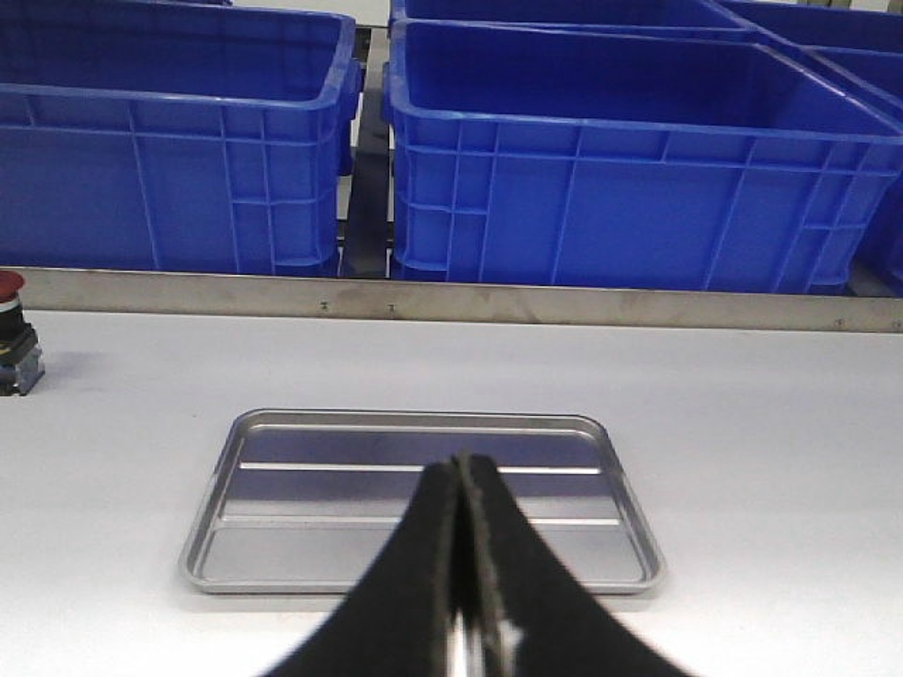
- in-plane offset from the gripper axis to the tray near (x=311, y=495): 81 mm left and 157 mm down
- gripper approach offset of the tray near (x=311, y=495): 232 mm
